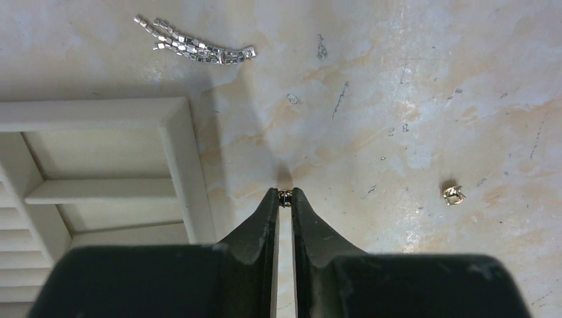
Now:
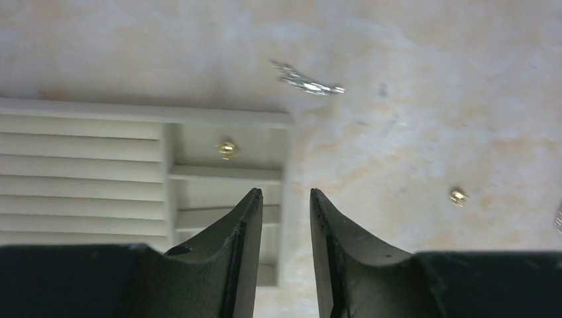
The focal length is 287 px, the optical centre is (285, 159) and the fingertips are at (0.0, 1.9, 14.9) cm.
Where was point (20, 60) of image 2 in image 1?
out of view
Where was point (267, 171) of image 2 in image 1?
[158, 180]
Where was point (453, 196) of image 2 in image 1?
[445, 191]
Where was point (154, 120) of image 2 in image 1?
out of view
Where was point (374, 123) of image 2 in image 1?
[315, 99]
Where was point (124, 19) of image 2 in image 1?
out of view
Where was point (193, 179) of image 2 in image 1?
[57, 202]
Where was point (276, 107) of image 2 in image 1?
[162, 88]
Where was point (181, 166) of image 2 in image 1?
[51, 182]
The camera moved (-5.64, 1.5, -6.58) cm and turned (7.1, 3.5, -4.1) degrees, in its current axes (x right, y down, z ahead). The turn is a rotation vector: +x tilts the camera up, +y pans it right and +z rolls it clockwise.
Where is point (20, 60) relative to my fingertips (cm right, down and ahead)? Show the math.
In image 1: out of view, so can't triangulate
Depth: about 18.1 cm
Right of the camera: about -16.9 cm
Down from the camera: about -6.3 cm
From the fingertips = (right, down, depth) - fingertips = (-16.9, -6.3, 18.1) - (0.0, 1.9, 14.9) = (-16.9, -8.2, 3.2) cm
Would the fingertips close on that exact spot? no
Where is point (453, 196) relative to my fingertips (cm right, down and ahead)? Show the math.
In image 1: (445, 191)
Lens distortion: small
With the camera's turn undone = (445, 191) rotated by (-7.1, -3.5, 4.1) degrees = (422, 237)
Shift in y = 237 - 196 = 41 px
Pixels from centre = 237 - 159 = 78 px
Depth = (focal length * move down - pixels from centre * move ahead) / shift = (287 * 1.5 - 78 * (-6.58)) / 41 = (430.5 - (-513.24)) / 41 = 943.74 / 41 = 23.0 cm
Right of the camera = (x - centre x) * depth / focal length = (453 - 285) * 23.0 / 287 = 13.5 cm
Down from the camera = (y - centre y) * depth / focal length = (196 - 159) * 23.0 / 287 = 3.0 cm
From the fingertips = (right, down, depth) - fingertips = (13.5, 3.0, 23.0) - (0.0, 1.9, 14.9) = (13.5, 1.1, 8.1) cm
Would the fingertips close on that exact spot? no
